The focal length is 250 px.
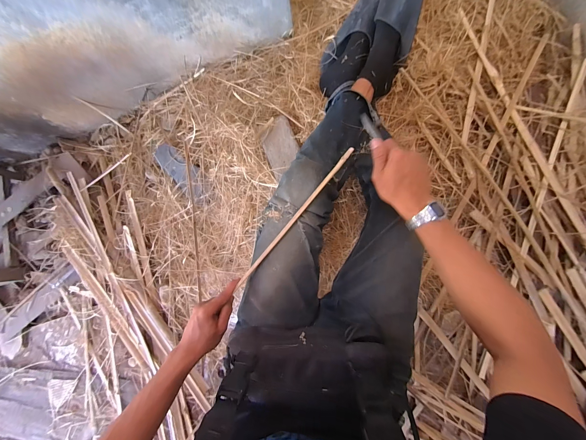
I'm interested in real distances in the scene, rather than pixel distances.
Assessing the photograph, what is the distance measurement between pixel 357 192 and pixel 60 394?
49.32 inches

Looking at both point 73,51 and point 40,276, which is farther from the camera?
point 40,276

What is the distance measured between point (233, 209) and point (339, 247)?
0.376 metres

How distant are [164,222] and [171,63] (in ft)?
1.747

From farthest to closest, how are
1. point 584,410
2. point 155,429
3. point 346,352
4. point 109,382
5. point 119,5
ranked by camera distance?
point 109,382
point 584,410
point 119,5
point 155,429
point 346,352

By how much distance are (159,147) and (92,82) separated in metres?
0.255

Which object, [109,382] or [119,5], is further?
[109,382]

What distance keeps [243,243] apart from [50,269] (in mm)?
744

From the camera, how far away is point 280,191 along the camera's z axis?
0.516m

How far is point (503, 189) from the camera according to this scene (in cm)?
70.2

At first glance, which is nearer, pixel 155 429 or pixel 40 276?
pixel 155 429

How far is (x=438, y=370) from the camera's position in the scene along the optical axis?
30.52 inches

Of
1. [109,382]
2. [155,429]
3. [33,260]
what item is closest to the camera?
[155,429]

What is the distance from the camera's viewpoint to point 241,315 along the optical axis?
53.1 centimetres

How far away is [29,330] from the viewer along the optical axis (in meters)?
0.941

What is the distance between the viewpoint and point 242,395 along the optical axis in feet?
0.986

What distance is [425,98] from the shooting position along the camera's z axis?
740 mm

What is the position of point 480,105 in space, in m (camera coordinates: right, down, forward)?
(0.526, -0.322, 0.711)

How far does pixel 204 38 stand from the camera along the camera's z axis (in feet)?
2.538

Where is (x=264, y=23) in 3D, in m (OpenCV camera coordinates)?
(-0.087, -0.606, 0.784)

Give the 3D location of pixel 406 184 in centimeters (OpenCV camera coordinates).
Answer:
(19.0, -5.9, 42.3)

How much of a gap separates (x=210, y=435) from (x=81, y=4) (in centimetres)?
89.2

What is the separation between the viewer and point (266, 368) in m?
0.365
